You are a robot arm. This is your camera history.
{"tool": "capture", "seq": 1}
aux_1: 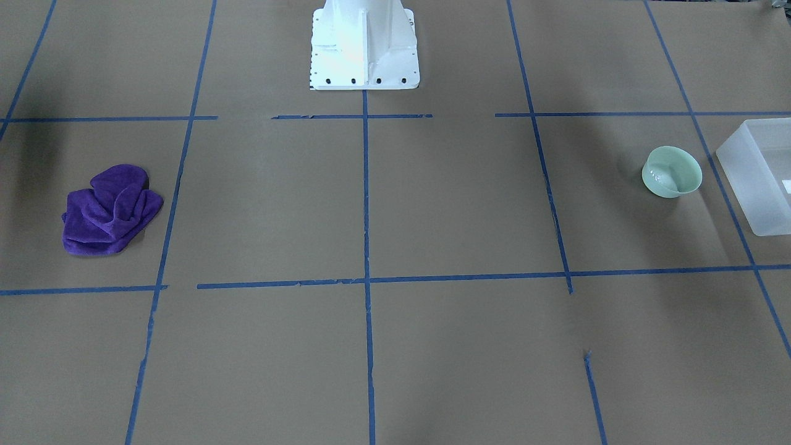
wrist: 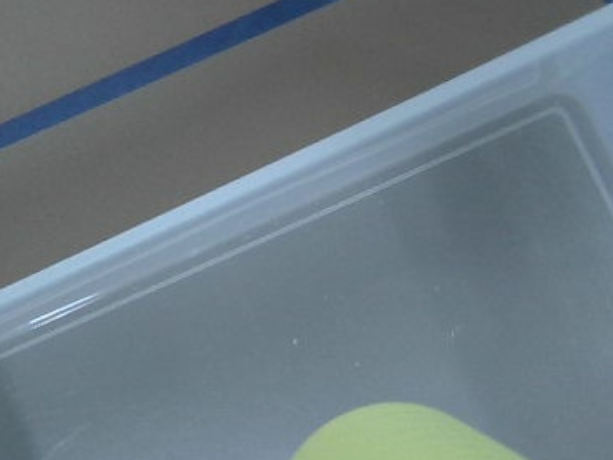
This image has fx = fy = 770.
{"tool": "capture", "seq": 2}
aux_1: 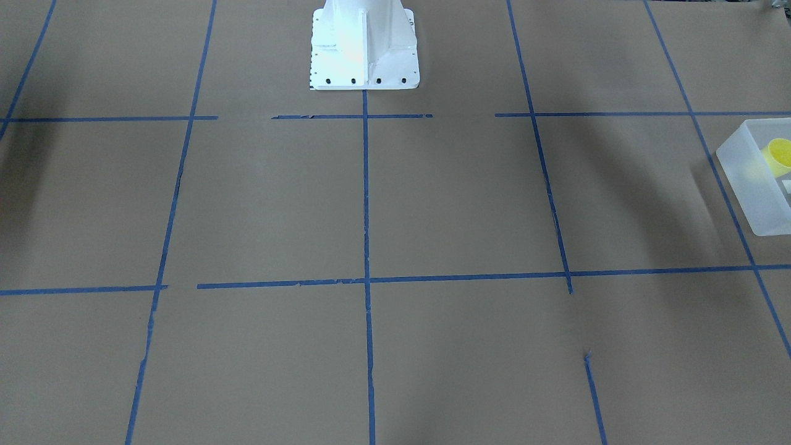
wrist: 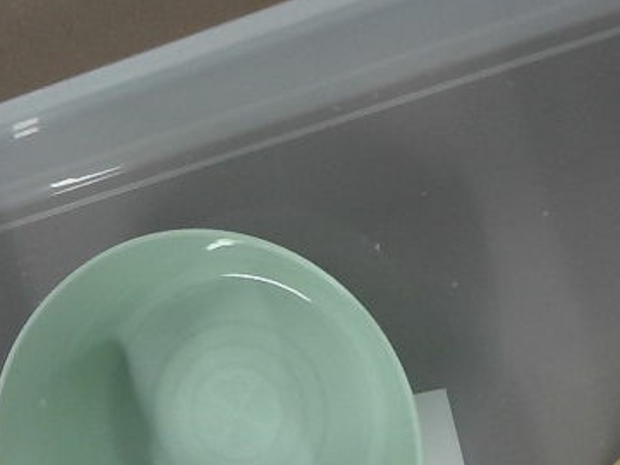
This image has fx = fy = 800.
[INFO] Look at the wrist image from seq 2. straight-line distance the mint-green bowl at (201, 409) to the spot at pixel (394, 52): 130 mm
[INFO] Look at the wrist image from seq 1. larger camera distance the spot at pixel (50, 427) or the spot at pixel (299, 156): the spot at pixel (50, 427)
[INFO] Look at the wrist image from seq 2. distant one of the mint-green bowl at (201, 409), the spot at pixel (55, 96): the mint-green bowl at (201, 409)
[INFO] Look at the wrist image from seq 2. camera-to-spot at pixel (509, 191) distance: 244 mm
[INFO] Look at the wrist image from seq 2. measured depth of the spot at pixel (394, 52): 245 mm
